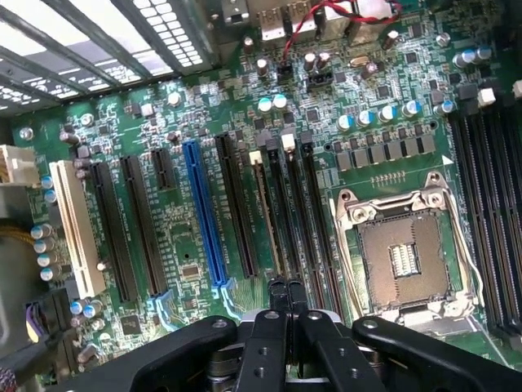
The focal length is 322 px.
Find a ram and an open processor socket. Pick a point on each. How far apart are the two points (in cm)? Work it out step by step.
Ram: pixel (265, 213), depth ≈ 20.0 cm
Open processor socket: pixel (401, 258), depth ≈ 20.1 cm
Offset in the image plane ≈ 8.9 cm
Depth offset = 20.1 - 20.0 = 0.1 cm
Straight-line distance = sqrt(offset in the image plane^2 + depth offset^2) = sqrt(8.9^2 + 0.1^2) = 8.9 cm
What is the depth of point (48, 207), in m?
0.21
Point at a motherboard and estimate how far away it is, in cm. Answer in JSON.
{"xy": [171, 237], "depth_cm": 20.7}
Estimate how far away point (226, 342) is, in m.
0.10
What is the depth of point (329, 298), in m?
0.20
